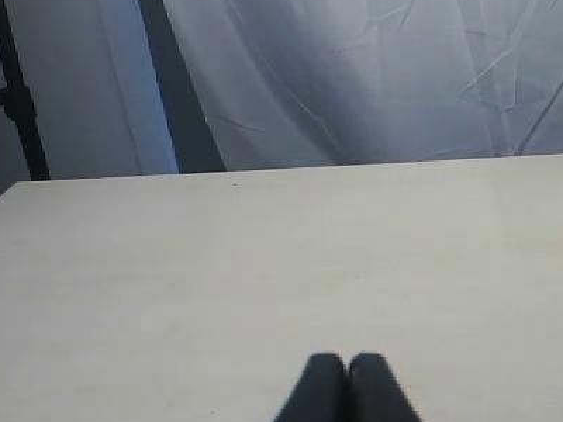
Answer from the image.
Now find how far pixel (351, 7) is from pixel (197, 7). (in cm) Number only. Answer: 22
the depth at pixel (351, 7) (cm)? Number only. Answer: 82
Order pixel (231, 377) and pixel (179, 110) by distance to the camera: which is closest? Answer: pixel (231, 377)
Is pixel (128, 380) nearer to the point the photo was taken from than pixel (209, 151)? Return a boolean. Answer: true
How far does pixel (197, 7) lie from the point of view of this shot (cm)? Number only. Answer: 93
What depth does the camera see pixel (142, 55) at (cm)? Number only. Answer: 107
